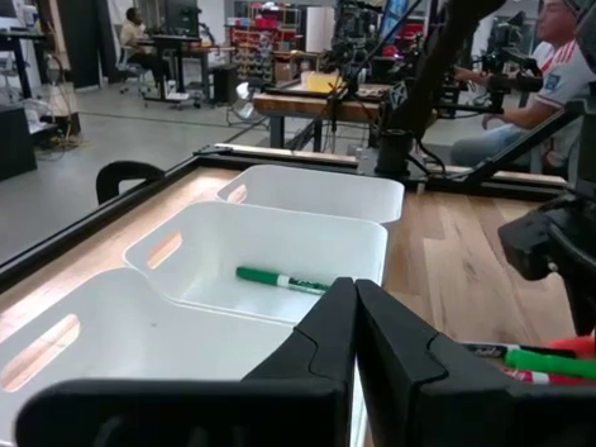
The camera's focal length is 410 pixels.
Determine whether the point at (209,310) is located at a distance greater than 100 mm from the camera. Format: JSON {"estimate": true}
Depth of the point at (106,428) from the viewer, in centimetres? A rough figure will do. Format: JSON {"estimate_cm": 4}
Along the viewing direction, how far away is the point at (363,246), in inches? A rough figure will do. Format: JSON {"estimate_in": 15}
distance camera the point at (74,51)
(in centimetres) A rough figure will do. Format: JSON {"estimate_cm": 416}
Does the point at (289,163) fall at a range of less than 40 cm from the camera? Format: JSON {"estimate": false}
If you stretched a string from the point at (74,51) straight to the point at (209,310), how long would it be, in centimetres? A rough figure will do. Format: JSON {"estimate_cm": 475}
